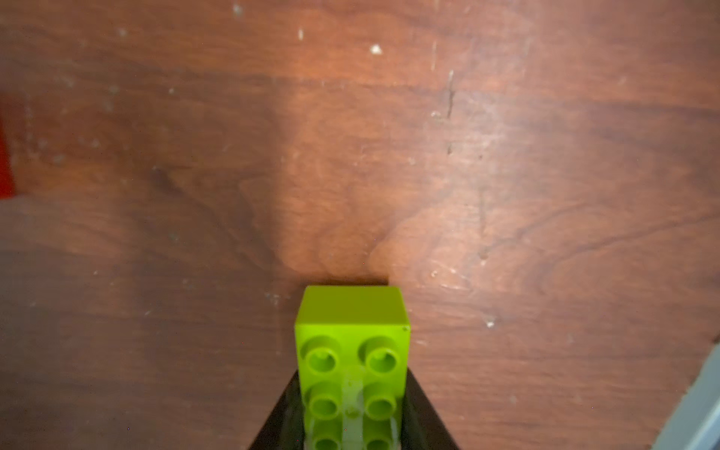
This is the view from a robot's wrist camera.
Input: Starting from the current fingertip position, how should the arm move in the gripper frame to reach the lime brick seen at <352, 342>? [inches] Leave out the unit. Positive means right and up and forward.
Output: [0.0, 1.1, -0.4]
